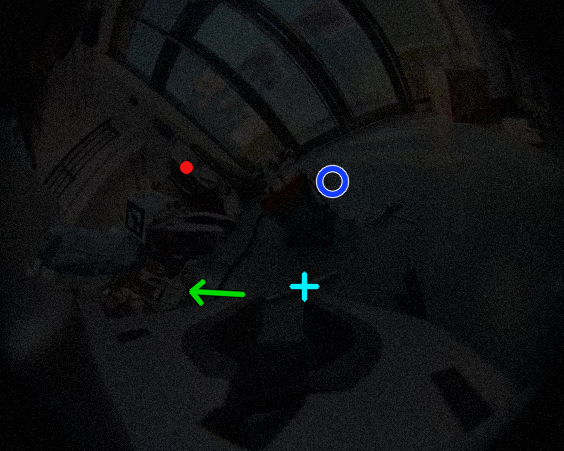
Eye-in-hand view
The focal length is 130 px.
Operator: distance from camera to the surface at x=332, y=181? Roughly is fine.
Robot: It's about 1.1m away.
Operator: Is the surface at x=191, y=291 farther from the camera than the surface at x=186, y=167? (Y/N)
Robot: Y
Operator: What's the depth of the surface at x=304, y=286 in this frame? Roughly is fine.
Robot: It's roughly 0.7m from the lens.
